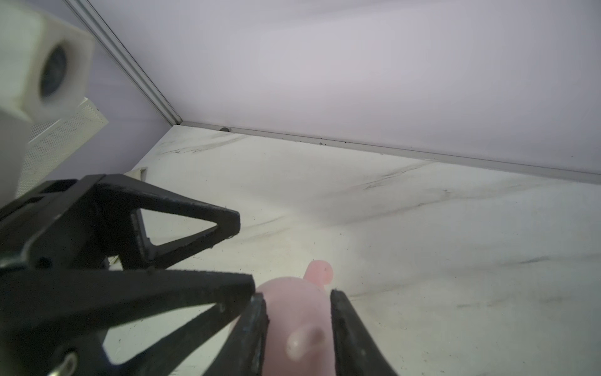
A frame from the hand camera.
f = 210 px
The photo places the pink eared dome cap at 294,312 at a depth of 10 centimetres.
